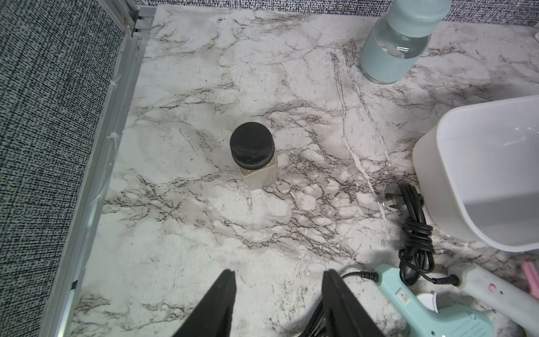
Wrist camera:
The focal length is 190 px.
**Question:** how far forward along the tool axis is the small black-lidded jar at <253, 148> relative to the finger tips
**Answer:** approx. 4.1 in

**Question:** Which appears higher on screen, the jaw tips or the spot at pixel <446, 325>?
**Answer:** the jaw tips

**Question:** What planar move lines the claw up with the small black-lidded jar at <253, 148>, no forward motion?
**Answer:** 0.8 in left, then 1.0 in up

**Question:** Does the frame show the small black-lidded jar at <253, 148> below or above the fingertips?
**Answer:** above

